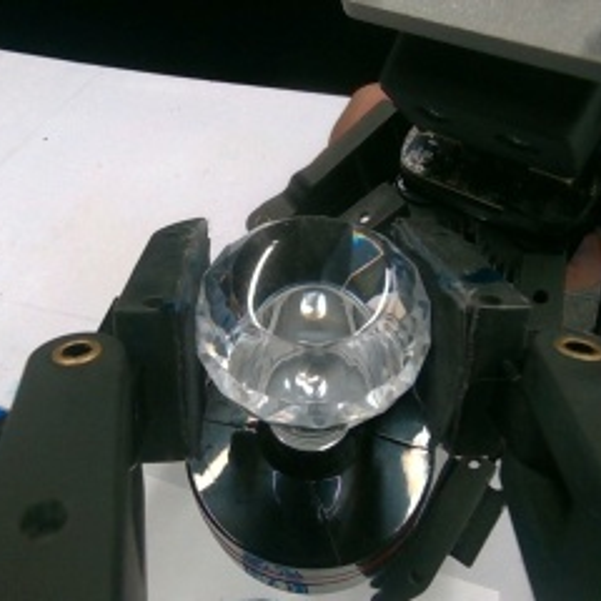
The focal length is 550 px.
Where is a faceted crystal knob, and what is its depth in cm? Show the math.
Location: (314, 306)
Edge pixels: (236, 399), (392, 243)
Size in the image = √((392 - 236)² + (399 - 243)²) = 221 px
Actual size ≈ 3.6 cm
Distance from the camera = focal length · actual size / size in the image = 550 · 3.6 / 221 = 9.0 cm
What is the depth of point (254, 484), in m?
0.106
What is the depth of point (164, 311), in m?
0.078
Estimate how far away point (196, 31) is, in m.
0.727
